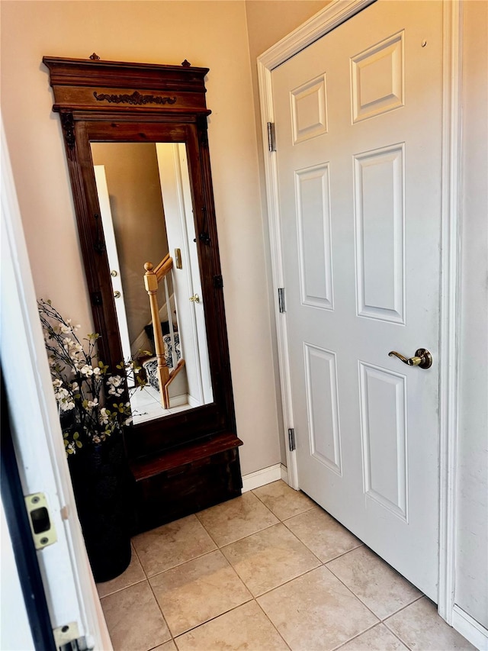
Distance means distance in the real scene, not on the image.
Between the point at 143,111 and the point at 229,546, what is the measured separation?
6.32 ft

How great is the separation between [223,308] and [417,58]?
4.19ft

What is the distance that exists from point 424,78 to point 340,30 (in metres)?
0.43

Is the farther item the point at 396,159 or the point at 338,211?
the point at 338,211

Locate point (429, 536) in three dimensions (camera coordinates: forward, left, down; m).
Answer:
(1.56, -0.65, 0.74)

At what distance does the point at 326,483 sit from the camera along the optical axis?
2.11 m

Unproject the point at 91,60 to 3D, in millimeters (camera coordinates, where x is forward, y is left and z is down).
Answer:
(1739, 590, -1026)

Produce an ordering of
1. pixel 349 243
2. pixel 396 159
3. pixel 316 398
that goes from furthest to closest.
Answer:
pixel 316 398 > pixel 349 243 > pixel 396 159

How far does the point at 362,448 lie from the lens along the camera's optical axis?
1.83m

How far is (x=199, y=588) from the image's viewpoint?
1785 millimetres

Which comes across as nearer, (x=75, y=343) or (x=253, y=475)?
(x=75, y=343)

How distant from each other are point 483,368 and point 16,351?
122 cm

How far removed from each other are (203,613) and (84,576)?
125 cm

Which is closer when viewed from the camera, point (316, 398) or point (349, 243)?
point (349, 243)

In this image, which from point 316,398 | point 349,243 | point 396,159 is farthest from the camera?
point 316,398

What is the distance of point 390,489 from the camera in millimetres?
1708

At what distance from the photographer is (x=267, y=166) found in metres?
2.09

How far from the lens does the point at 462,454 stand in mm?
1384

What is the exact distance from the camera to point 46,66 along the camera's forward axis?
1695 mm

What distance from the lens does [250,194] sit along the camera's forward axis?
2176 millimetres

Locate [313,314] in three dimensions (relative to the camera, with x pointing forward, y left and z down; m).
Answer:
(1.99, -0.31, -0.05)

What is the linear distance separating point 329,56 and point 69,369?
1.58m

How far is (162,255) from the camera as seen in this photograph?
6.66 ft
